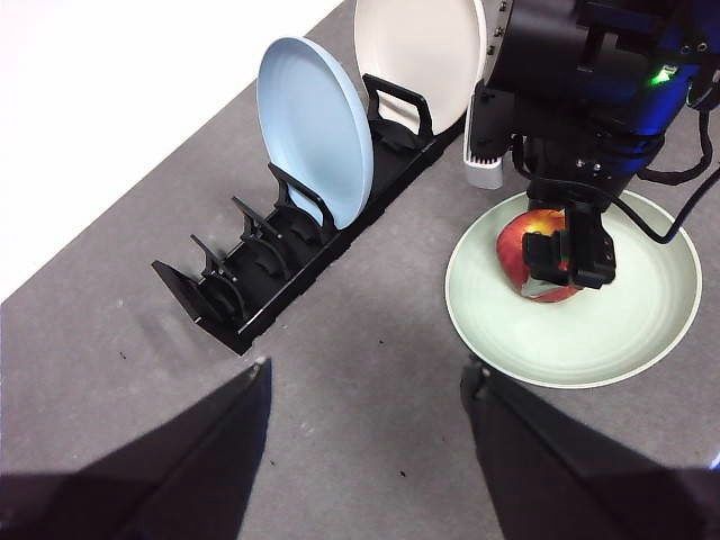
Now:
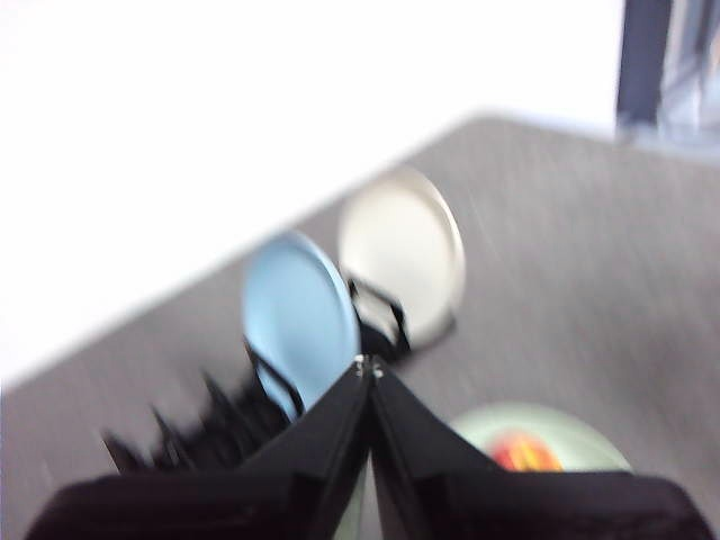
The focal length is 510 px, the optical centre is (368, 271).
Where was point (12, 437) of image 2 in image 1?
[81, 278]
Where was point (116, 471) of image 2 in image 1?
[173, 297]
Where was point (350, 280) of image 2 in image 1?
[367, 81]
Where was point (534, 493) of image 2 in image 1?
on the gripper
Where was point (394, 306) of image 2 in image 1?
[417, 105]
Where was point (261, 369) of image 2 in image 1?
[290, 189]
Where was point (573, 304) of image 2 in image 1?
hidden
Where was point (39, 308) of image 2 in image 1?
[72, 159]
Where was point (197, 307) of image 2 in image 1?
[222, 138]
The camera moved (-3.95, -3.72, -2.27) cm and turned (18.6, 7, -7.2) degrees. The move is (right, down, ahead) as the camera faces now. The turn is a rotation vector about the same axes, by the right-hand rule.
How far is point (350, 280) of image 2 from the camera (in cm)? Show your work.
Match in image 1: (367, 81)
Lens distortion: small
With the camera's turn undone = (367, 81) rotated by (-18.6, -7, 7.2) degrees = (318, 251)
Parallax in x = 318 - 350 = -32 px
Pixels from centre = 318 - 368 = -50 px
Depth = (focal length × move right - pixels from centre × move ahead) / parallax = (510 × (-3.95) - (-50) × (-2.27)) / (-32) = (-2014.5 - 113.5) / (-32) = -2128 / (-32) = 66.5 cm
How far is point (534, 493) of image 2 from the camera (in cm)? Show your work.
Match in image 1: it moves with the camera, so can't triangulate
Depth by eye ≈ 5.4 cm
